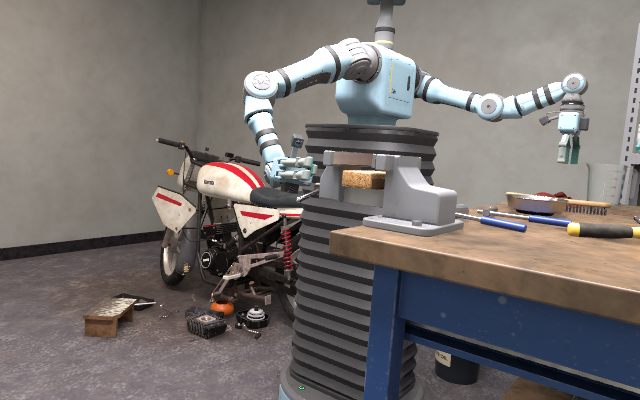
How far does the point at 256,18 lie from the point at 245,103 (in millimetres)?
3510

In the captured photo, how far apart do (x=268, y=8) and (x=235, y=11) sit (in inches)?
17.33

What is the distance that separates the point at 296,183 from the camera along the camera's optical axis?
1011mm

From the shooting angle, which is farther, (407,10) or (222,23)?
(222,23)

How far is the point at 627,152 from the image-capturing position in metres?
1.855

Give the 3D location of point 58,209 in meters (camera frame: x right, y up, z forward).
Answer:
(-2.194, -0.080, 3.912)

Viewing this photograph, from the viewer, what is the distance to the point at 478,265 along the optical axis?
23.49 inches

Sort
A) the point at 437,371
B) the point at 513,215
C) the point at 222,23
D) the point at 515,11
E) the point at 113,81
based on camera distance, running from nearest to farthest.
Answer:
the point at 513,215 → the point at 437,371 → the point at 515,11 → the point at 113,81 → the point at 222,23

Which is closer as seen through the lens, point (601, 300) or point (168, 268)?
point (601, 300)

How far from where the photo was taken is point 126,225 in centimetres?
442.5

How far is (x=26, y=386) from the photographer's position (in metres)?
1.874

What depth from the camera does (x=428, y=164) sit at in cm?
148.2

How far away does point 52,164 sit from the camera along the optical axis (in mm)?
3831

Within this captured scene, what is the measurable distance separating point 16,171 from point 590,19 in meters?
4.138

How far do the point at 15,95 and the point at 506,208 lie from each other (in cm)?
372.8

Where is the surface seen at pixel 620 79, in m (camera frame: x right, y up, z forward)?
(1.721, 0.690, 2.669)

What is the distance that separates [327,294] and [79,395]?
3.715ft

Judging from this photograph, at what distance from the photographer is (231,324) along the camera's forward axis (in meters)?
2.665

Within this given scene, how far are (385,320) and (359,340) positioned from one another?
2.380ft

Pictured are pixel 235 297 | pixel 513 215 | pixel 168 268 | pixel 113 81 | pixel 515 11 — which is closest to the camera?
pixel 513 215

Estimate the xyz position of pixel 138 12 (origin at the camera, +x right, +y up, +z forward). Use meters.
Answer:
(-1.661, 1.716, 4.267)

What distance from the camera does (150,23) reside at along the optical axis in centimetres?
437.4

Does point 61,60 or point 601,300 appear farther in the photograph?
point 61,60
